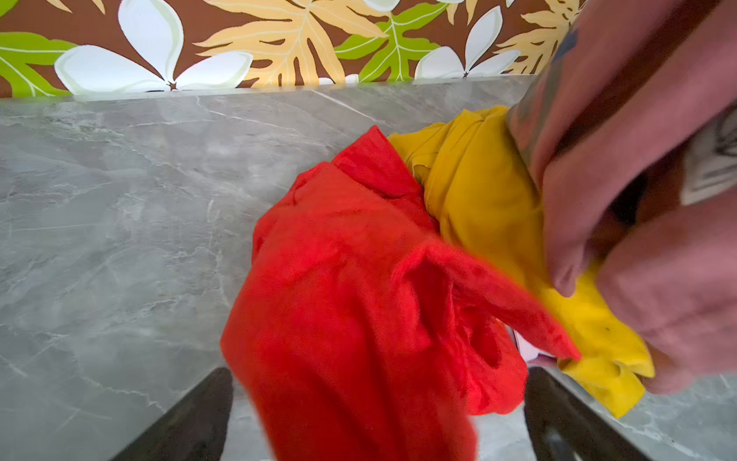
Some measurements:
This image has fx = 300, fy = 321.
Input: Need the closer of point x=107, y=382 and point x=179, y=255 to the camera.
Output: Point x=107, y=382
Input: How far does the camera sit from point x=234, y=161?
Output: 13.9 inches
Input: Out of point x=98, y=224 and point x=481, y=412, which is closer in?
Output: Point x=481, y=412
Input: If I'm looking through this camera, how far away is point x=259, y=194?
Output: 13.2 inches
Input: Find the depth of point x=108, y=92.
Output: 15.6 inches
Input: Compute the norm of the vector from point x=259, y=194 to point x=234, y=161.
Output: 2.2 inches
